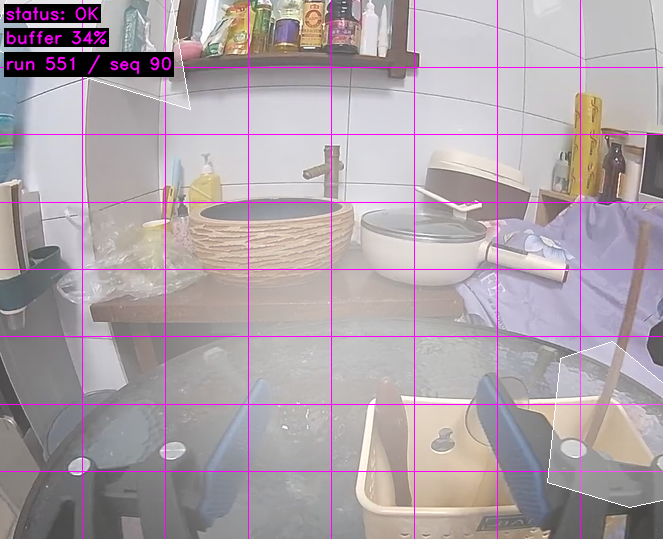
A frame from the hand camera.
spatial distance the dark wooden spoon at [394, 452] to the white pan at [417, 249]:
0.541 m.
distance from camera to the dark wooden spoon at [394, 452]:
0.168 m.
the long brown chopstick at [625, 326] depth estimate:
0.148 m.
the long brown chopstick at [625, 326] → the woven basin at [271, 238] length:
0.589 m.
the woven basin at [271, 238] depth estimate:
0.659 m.
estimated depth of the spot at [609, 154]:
0.770 m.
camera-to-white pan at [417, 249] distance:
0.674 m.
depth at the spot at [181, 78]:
0.906 m.
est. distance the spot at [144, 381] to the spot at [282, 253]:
0.354 m.
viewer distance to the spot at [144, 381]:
0.420 m.
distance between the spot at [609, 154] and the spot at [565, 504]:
1.120 m.
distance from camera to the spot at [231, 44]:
0.827 m.
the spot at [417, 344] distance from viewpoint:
0.526 m.
